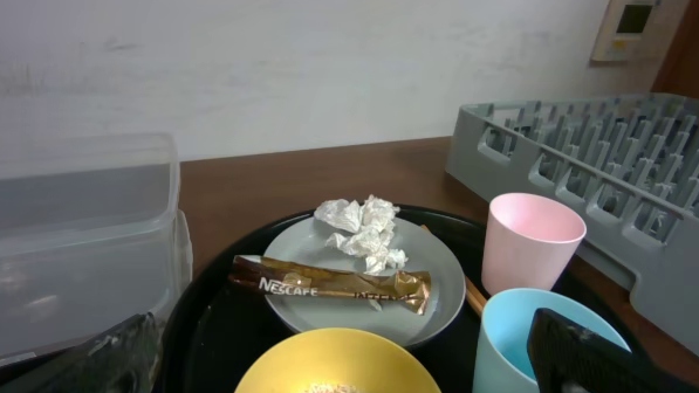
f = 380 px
**Question:** Calculate the distance from the bowl located at (322, 354) to the spot at (368, 261). (Unit: cm)
**Answer:** 12.9 centimetres

**Question:** is the bowl located at (322, 354) further away than 14 centimetres from cam
Write 1 for yes and 0 for no.
**Answer:** 1

**Question:** Where along the depth axis is the spot at (378, 75), counting from the camera in cm?
**Answer:** 64.5 centimetres

